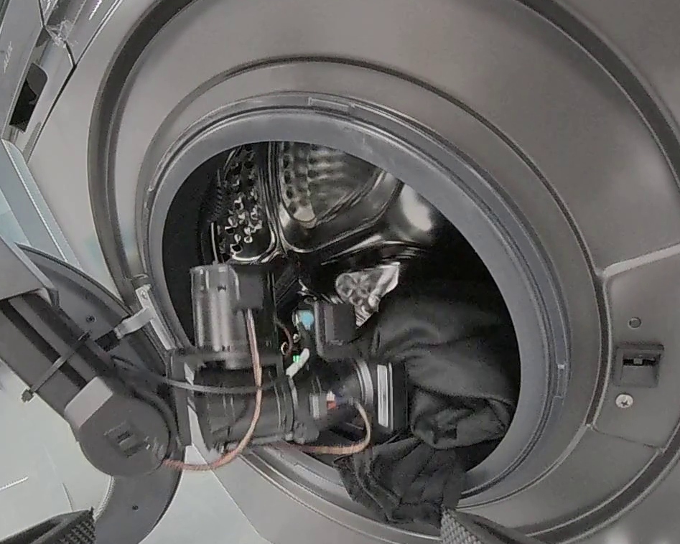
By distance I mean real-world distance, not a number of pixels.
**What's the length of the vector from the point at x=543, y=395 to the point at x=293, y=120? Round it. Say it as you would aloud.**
Seven inches

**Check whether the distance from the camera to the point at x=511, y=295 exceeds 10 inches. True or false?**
False

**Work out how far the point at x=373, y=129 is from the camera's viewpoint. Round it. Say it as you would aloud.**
Six inches

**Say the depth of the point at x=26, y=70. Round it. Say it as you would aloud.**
Nine inches

